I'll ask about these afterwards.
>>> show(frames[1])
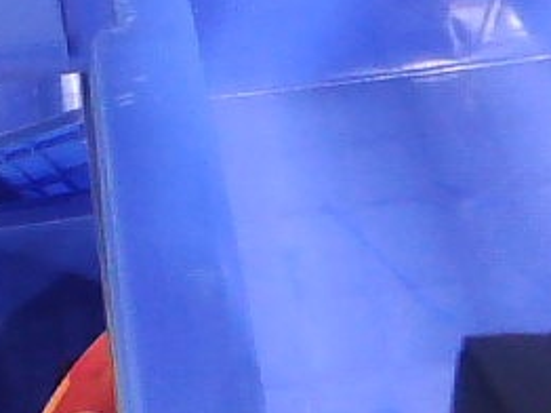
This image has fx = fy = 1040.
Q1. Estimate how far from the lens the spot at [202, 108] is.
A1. ~19.5 cm

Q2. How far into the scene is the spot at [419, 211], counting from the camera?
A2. ~39.4 cm

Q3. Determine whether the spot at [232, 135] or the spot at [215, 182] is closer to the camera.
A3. the spot at [215, 182]

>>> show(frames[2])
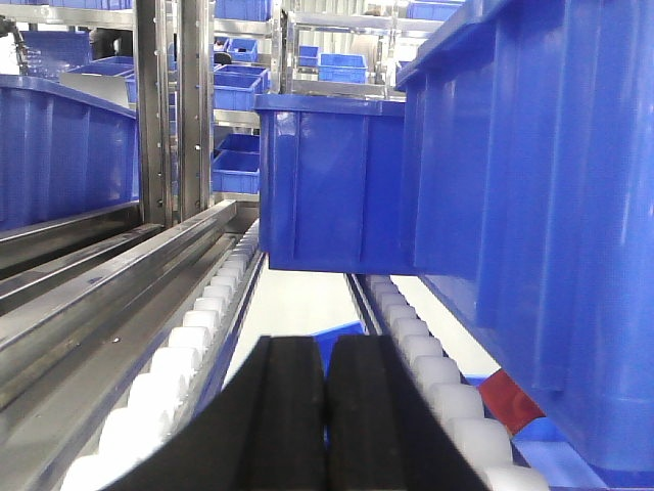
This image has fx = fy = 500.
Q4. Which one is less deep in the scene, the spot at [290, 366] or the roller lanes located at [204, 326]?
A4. the spot at [290, 366]

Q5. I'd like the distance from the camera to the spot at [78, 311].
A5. ~37.3 cm

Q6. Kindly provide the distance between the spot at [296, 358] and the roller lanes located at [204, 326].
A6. ~29.4 cm

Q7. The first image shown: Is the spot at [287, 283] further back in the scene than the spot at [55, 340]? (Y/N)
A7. N

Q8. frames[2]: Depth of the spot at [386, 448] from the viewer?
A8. ~7.2 cm

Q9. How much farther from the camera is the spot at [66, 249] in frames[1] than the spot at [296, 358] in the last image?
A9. 72.2 cm

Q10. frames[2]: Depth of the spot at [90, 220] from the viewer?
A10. ~68.9 cm

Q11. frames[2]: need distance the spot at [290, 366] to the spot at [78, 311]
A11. ~32.5 cm

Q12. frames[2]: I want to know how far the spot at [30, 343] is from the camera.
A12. ~32.1 cm

